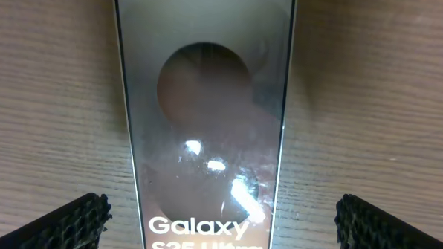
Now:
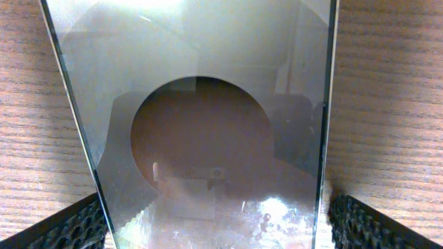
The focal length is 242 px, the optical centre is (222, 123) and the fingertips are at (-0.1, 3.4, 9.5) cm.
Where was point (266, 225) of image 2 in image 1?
[244, 155]
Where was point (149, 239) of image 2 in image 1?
[159, 163]
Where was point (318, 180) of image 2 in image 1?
[281, 122]
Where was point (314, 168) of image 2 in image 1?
[278, 114]
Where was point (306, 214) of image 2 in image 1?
[273, 148]
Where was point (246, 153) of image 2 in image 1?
[235, 101]
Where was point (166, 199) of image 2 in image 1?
[176, 128]
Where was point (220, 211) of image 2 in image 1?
[213, 141]
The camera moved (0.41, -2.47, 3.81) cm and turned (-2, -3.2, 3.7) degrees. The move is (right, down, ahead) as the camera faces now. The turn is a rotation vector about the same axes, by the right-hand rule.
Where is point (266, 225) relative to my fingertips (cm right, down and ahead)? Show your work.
In image 1: (244, 155)
Lens distortion: small
Without the rotation = (244, 155) rotated by (2, 3.2, -3.7) degrees = (259, 145)
Shift in y = 145 − 225 = -80 px
Pixels from centre = 145 − 123 = 22 px
Depth = (focal length × move down − pixels from centre × move ahead) ÷ shift = (242 × (-2.47) − 22 × 3.81) ÷ (-80) = (-597.74 − 83.82) ÷ (-80) = -681.56 ÷ (-80) = 8.5 cm
Right of the camera = (x − centre x) × depth ÷ focal length = (266 − 222) × 8.5 ÷ 242 = 1.5 cm
Down from the camera = (y − centre y) × depth ÷ focal length = (225 − 123) × 8.5 ÷ 242 = 3.6 cm
Offset = (right, down, depth) − fingertips = (1.5, 3.6, 8.5) − (-0.1, 3.4, 9.5) = (1.6, 0.2, -1.0) cm
Between the fingers? yes
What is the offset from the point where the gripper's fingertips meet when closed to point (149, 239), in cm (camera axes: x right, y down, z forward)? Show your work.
In image 1: (159, 163)
Lens distortion: small
Without the rotation = (159, 163) rotated by (2, 3.2, -3.7) degrees = (176, 157)
Shift in y = 157 − 239 = -82 px
Pixels from centre = 157 − 123 = 34 px
Depth = (focal length × move down − pixels from centre × move ahead) ÷ shift = (242 × (-2.47) − 34 × 3.81) ÷ (-82) = (-597.74 − 129.54) ÷ (-82) = -727.28 ÷ (-82) = 8.9 cm
Right of the camera = (x − centre x) × depth ÷ focal length = (149 − 222) × 8.9 ÷ 242 = -2.7 cm
Down from the camera = (y − centre y) × depth ÷ focal length = (239 − 123) × 8.9 ÷ 242 = 4.3 cm
Offset = (right, down, depth) − fingertips = (-2.7, 4.3, 8.9) − (-0.1, 3.4, 9.5) = (-2.6, 0.9, -0.6) cm
Between the fingers? maybe
